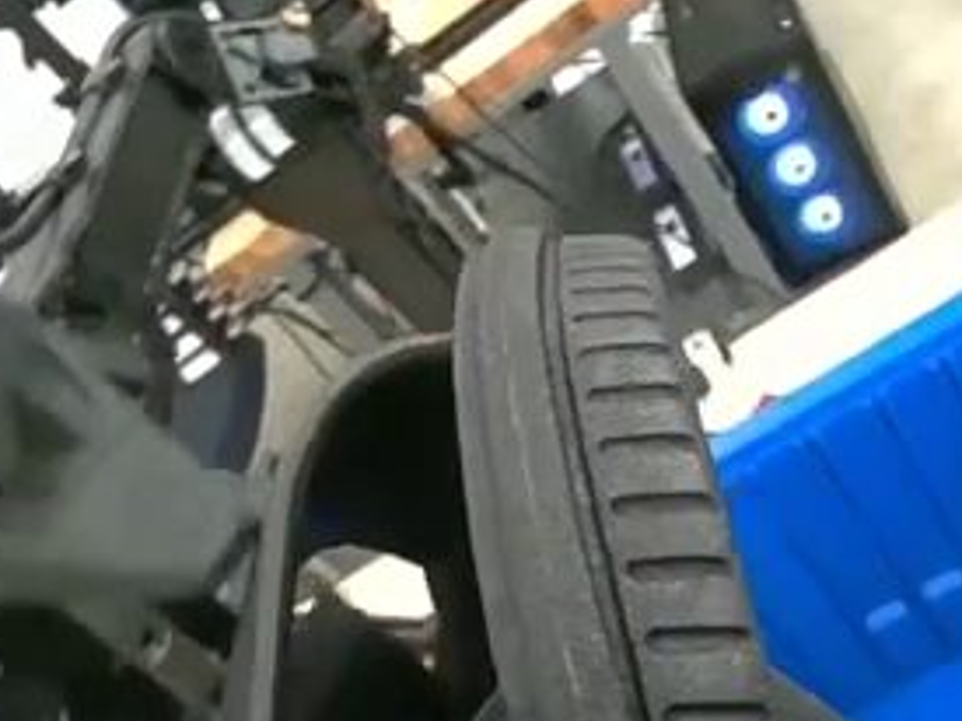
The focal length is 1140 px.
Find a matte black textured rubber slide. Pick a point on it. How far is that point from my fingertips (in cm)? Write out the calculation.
Where the fingertips would meet: at (667, 698), depth ≈ 10.9 cm
Matte black textured rubber slide: at (627, 656), depth ≈ 8.5 cm
Forward = object depth − fingertip depth = 8.5 − 10.9 = -2.4 cm
Right of the fingertips ≈ -0.5 cm
Down from the fingertips ≈ -0.7 cm
Straight-line distance = √(forward² + right² + down²) = √((-2.4)² + (-0.5)² + (-0.7)²) = 2.5 cm
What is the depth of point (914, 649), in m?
0.604
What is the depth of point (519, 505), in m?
0.092
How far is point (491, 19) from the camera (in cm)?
167.0
